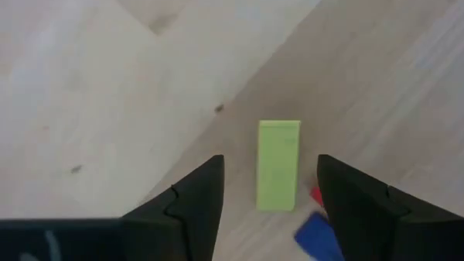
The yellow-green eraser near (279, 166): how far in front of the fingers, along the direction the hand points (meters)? 0.019 meters.
